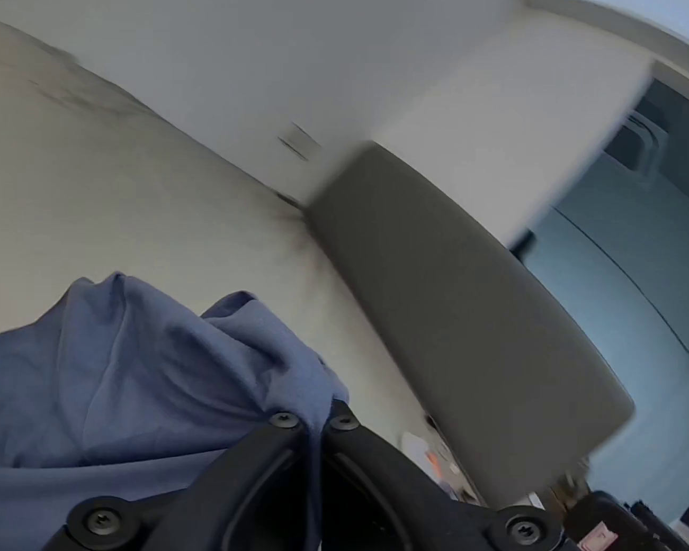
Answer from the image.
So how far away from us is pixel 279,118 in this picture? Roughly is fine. 111 centimeters.
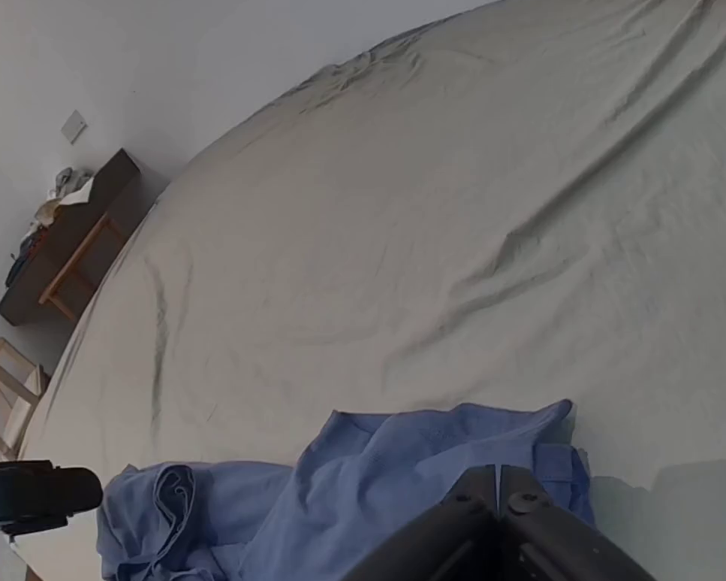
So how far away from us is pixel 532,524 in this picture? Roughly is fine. 7 centimeters.
